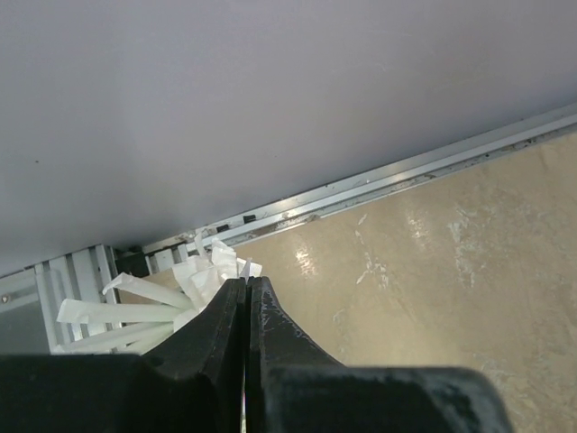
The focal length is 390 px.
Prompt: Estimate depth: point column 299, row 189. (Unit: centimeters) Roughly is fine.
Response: Close to 47 cm.

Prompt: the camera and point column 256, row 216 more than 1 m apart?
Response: no

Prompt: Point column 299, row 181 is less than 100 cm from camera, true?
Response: yes

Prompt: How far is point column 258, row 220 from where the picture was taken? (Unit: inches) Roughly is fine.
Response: Looks like 18 in.

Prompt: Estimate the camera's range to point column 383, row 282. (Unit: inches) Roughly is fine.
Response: 17 in, roughly.

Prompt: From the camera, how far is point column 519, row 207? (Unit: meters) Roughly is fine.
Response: Somewhere near 0.43 m.

